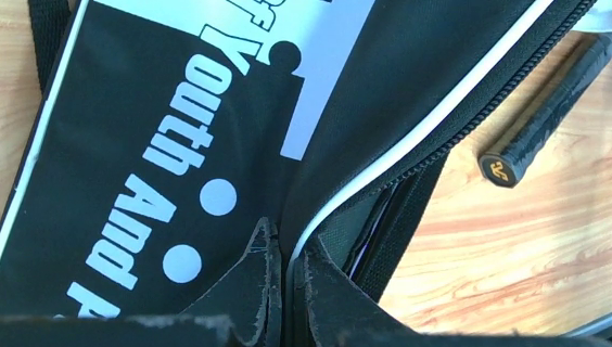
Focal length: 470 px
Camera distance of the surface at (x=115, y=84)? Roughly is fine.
18 centimeters
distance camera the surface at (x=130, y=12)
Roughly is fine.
17 centimeters
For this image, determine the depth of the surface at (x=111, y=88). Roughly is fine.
18 centimeters
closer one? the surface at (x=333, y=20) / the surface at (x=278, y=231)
the surface at (x=278, y=231)
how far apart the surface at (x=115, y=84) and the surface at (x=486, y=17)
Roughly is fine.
13 centimeters
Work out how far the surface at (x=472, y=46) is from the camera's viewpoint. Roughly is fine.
12 centimeters
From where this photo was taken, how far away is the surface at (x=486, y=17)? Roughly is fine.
12 centimeters
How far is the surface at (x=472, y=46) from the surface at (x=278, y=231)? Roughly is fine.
7 centimeters
